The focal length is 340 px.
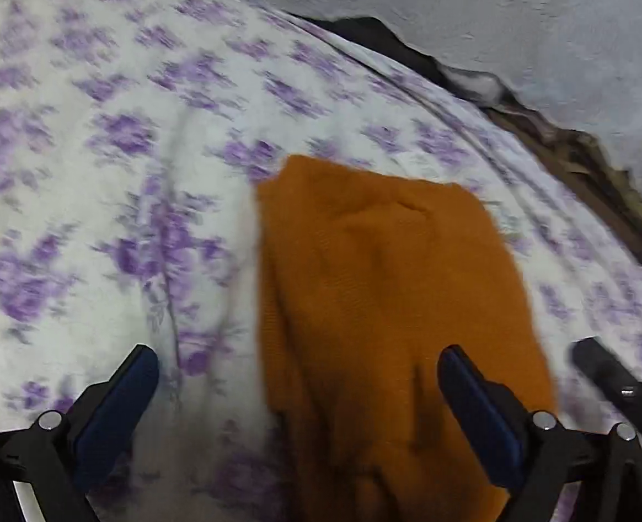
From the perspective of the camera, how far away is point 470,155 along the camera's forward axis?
34.3 cm

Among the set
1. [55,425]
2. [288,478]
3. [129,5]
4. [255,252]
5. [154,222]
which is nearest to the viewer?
[55,425]

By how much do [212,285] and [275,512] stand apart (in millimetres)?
98

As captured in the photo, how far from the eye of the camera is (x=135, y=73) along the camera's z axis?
0.208 meters

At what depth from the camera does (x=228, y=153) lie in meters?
0.187

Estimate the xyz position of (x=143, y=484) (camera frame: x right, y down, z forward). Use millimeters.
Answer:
(-56, 74, 82)

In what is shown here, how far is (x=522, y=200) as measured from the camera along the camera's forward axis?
0.338 meters

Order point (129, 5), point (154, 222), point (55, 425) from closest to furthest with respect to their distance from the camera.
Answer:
1. point (55, 425)
2. point (154, 222)
3. point (129, 5)

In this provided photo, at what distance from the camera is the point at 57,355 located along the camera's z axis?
9.2 centimetres

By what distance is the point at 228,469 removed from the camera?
10.5 cm

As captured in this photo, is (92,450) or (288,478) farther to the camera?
(288,478)

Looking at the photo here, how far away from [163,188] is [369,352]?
121 millimetres

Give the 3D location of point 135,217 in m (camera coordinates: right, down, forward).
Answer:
(-0.080, -0.019, 0.131)

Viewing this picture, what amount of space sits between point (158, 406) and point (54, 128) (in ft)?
0.586

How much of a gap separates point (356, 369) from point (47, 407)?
11.6 centimetres

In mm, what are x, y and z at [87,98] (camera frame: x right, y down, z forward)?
(-161, -114, 176)

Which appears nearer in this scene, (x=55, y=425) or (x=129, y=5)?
(x=55, y=425)

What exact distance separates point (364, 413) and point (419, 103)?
0.365 m

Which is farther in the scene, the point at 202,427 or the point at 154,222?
the point at 154,222

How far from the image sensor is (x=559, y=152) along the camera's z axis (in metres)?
0.525

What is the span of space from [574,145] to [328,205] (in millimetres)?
632

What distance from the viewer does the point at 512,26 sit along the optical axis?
38.0 cm

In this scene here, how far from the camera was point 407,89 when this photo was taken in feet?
1.211
